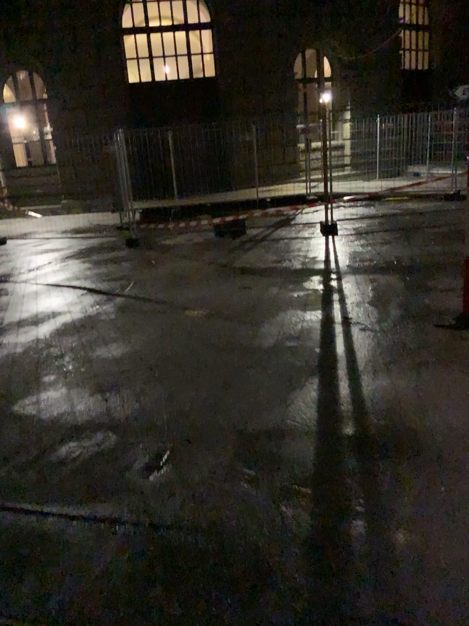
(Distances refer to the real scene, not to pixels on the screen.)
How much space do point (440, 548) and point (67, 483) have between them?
151 centimetres

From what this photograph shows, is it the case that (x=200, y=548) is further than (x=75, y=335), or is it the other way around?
(x=75, y=335)

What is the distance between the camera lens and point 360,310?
4572mm

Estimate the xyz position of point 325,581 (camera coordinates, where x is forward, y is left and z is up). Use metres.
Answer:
(1.73, -0.29, -0.86)

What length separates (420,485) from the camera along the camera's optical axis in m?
2.18

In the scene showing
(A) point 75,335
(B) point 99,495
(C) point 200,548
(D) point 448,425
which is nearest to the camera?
(C) point 200,548

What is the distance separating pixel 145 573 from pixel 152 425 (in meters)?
1.05

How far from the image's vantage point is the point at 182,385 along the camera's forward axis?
10.9ft

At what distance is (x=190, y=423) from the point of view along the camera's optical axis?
2.82 metres

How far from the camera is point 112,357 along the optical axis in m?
3.83

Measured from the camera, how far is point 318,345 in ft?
12.7

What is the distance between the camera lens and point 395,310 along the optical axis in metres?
4.49

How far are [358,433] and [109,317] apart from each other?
2.79 meters

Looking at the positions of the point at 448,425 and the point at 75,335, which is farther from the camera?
the point at 75,335

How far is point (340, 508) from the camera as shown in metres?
2.07

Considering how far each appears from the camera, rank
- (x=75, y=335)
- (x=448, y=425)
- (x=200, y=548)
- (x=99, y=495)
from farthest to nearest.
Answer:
(x=75, y=335)
(x=448, y=425)
(x=99, y=495)
(x=200, y=548)

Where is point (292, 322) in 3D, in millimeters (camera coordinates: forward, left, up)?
(4392, -480, -80)

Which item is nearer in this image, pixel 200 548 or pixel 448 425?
pixel 200 548

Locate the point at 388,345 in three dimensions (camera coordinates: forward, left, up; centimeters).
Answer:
(374, -107, -23)

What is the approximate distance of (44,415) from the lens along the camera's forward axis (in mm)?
2996

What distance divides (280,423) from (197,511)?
0.80 metres

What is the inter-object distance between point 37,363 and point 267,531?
2473 millimetres

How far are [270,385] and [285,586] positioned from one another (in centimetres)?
160
